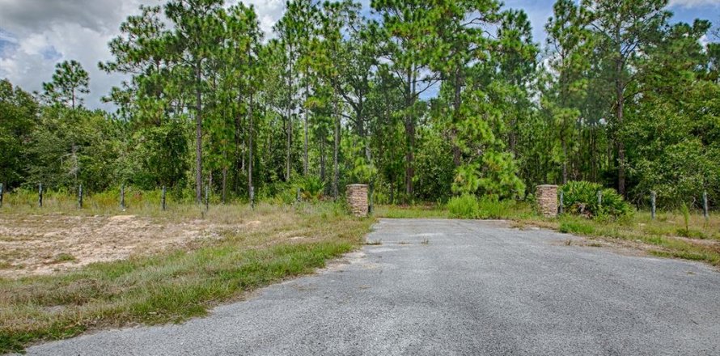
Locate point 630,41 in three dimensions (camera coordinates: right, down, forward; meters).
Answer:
(15.48, -7.80, 22.61)

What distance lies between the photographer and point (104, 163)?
86.6 ft

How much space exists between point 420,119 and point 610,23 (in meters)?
11.9

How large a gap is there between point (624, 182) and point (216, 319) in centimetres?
2580

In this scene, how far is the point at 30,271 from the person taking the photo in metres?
7.36

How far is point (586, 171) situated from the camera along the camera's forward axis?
1032 inches

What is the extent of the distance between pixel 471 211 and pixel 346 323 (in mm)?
13301

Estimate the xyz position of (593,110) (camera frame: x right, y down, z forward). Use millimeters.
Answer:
(14141, -4093, 23953)

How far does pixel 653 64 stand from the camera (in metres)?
21.8

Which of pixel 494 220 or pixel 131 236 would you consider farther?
pixel 494 220

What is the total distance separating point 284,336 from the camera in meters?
3.25

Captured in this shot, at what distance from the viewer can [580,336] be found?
3.26 meters

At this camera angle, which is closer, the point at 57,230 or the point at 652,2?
the point at 57,230

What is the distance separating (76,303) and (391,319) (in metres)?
3.65

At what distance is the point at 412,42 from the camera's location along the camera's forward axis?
2033 centimetres

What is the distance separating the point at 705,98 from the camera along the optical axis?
2228 cm

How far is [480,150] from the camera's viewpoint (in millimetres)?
20719

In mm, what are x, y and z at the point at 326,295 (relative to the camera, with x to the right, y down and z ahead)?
(-379, 1329, 4465)

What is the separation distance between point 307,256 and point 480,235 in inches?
198

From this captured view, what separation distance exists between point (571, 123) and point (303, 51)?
1673cm

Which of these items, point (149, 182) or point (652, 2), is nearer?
point (652, 2)

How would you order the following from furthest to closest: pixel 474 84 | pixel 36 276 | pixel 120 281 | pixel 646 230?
1. pixel 474 84
2. pixel 646 230
3. pixel 36 276
4. pixel 120 281

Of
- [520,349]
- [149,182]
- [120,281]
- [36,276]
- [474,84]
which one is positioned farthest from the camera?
[149,182]
